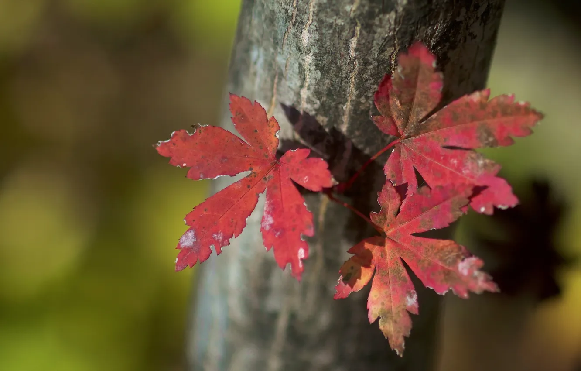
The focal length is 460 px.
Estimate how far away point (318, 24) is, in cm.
12.3
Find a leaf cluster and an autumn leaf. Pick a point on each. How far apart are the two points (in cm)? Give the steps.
Leaf cluster: pixel (397, 211), depth ≈ 12.9 cm
Autumn leaf: pixel (246, 192), depth ≈ 13.0 cm
Offset across the image ≈ 4.3 cm
Depth offset = 13.0 − 12.9 = 0.1 cm
Straight-line distance = √(offset across the image² + depth offset²) = √(4.3² + 0.1²) = 4.3 cm
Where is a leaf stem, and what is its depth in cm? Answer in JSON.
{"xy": [362, 169], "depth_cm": 14.2}
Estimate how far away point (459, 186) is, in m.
0.121
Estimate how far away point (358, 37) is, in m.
0.122
